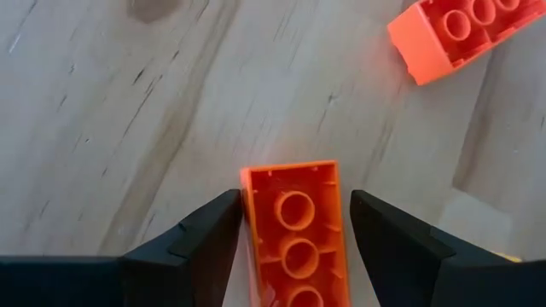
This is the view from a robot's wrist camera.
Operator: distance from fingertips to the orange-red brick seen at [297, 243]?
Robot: approx 0.8 inches
